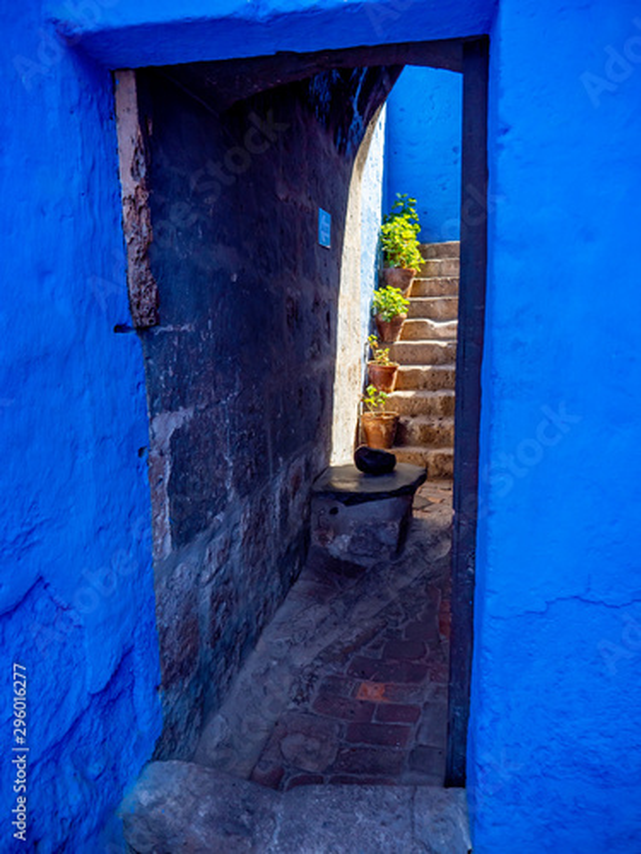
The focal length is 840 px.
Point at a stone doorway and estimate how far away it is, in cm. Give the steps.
Location: (226, 362)
Edge pixels: (190, 757), (277, 60)
Size in pixels = √((277 - 190)² + (757 - 60)²) = 702 px
Actual size ≈ 235.8 cm
Depth = focal length × actual size / size in pixels = 840 × 235.8 / 702 = 282.2 cm
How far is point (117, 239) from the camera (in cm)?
228.3
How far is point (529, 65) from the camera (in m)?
1.988
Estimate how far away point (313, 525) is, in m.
3.997
